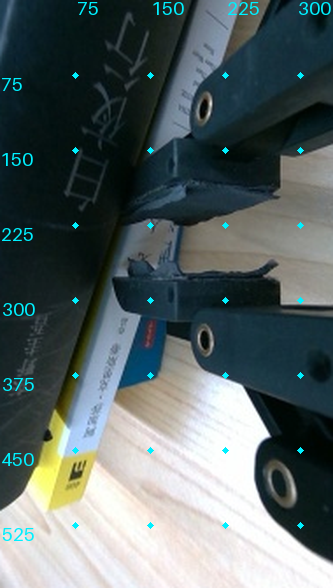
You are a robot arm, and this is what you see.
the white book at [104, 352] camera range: 11.6 centimeters.
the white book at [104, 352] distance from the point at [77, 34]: 8.2 centimeters.
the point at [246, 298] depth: 8.1 centimeters.
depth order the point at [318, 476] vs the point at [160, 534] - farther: The point at [160, 534].
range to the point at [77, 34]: 6.0 centimeters.
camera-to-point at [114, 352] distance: 11.8 centimeters.
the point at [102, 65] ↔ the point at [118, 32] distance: 0.7 centimeters.
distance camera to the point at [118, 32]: 6.5 centimeters.
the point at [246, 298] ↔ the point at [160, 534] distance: 13.0 centimeters.
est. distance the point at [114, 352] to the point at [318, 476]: 7.4 centimeters.
